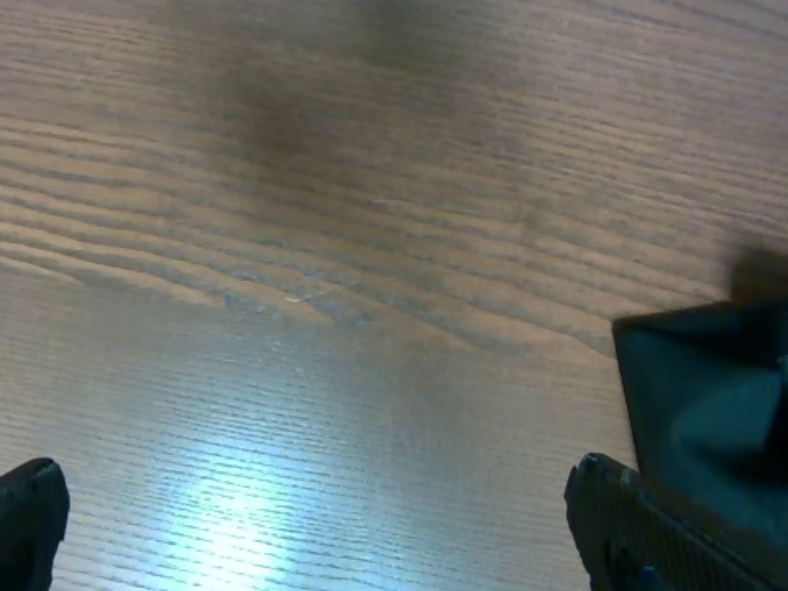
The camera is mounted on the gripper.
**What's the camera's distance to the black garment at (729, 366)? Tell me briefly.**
Roughly 255 millimetres.

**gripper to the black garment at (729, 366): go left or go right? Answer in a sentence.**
I'm going with right.

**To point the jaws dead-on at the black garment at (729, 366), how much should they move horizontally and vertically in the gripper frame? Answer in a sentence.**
Move the gripper 199 millimetres right and 71 millimetres down.

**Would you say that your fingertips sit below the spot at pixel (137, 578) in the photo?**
No.

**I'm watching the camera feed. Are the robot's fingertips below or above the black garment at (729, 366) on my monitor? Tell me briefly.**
In the frame, the robot's fingertips are below the black garment at (729, 366).

